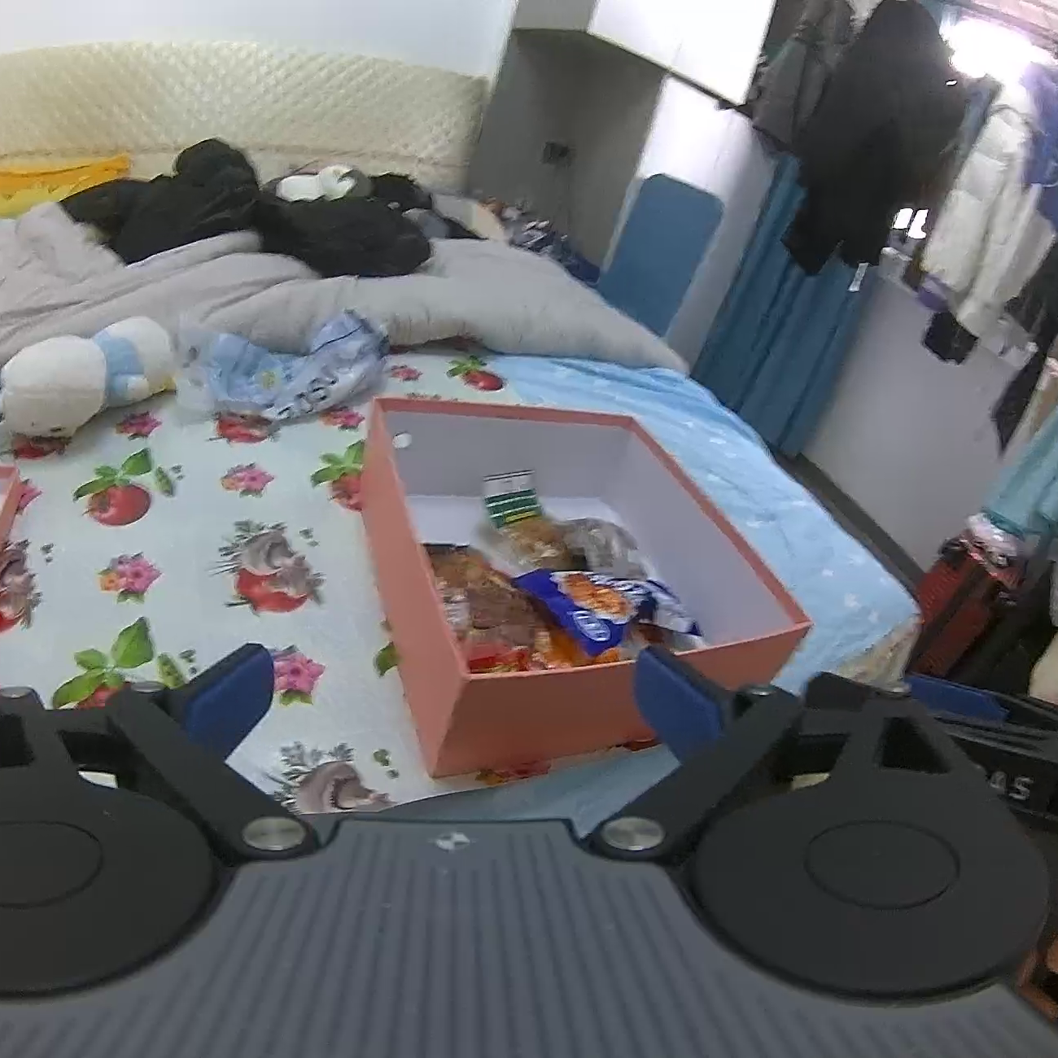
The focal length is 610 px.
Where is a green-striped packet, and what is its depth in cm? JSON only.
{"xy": [514, 497], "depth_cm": 65.4}
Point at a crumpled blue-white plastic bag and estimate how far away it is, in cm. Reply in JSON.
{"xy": [295, 367], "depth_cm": 73.6}
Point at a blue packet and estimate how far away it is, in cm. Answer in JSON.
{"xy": [583, 611], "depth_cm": 48.5}
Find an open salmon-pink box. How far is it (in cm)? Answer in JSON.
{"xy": [539, 717], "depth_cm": 37.0}
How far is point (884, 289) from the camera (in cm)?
180.5
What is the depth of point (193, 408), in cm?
66.1
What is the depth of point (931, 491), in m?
1.792
